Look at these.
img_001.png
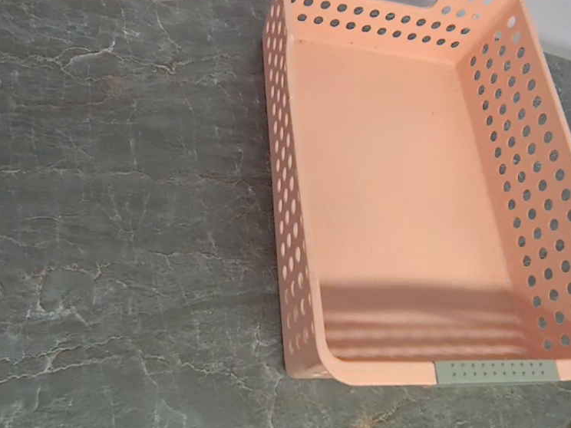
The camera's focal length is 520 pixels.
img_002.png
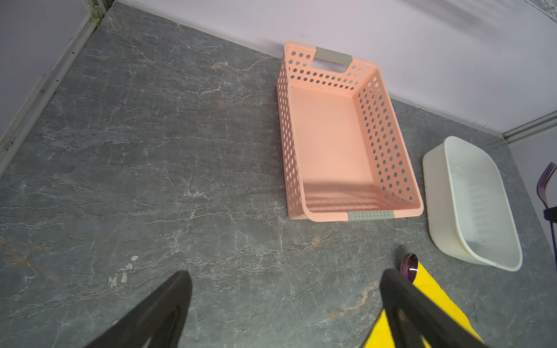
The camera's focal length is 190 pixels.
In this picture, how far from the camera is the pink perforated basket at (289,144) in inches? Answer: approx. 12.1 inches
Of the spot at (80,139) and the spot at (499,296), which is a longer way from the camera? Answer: the spot at (499,296)
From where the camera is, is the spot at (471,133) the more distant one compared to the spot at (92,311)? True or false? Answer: true
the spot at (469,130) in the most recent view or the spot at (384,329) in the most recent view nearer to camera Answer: the spot at (384,329) in the most recent view
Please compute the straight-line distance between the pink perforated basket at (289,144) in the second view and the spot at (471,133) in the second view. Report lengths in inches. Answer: approx. 25.0 inches
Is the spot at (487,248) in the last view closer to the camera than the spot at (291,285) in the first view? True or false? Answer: false
